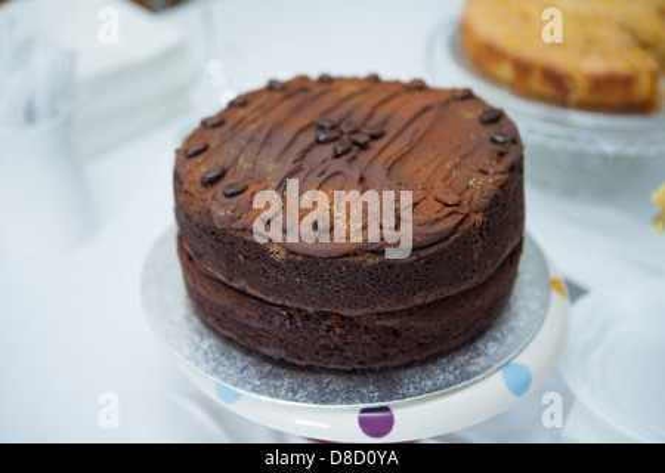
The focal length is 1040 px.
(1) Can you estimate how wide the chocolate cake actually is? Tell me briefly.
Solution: Roughly 21.2 centimeters.
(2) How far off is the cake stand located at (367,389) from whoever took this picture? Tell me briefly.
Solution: Looks like 63.4 centimeters.
